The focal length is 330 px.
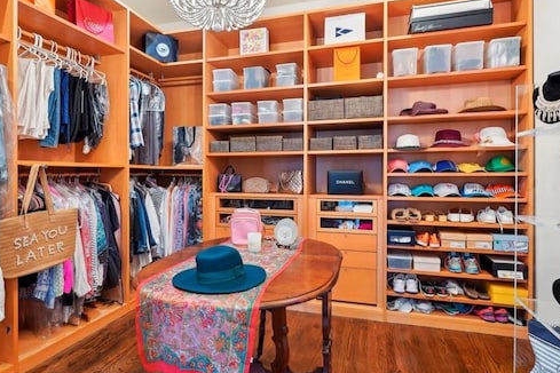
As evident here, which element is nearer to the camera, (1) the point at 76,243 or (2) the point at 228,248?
(2) the point at 228,248

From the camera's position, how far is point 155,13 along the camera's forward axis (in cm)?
327

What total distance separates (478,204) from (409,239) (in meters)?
0.62

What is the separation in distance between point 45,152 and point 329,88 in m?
2.26

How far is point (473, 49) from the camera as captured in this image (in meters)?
2.48

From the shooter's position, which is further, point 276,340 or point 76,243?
point 76,243

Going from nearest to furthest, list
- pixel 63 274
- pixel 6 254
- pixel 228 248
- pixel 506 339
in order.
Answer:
pixel 228 248 < pixel 6 254 < pixel 63 274 < pixel 506 339

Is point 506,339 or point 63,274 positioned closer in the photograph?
point 63,274

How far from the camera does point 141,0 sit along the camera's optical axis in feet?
10.00

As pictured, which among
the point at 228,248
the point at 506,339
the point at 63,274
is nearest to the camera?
the point at 228,248

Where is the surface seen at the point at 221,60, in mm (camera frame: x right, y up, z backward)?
(-517, 1104, -2860)

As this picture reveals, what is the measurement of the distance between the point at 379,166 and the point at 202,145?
158 centimetres

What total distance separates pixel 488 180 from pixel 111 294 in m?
3.07

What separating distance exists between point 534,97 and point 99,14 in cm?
275

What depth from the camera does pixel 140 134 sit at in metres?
2.63

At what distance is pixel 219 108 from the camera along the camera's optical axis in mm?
2899

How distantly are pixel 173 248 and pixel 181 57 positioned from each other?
1.99 meters

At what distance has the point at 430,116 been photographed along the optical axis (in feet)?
8.17

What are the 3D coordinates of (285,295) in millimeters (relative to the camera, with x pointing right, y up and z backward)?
(15, -344, -1044)

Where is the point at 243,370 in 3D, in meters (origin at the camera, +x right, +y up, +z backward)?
(-0.12, -0.57, -1.02)

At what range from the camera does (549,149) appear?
2.15 meters

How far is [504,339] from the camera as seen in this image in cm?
234

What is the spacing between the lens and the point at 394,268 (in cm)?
255
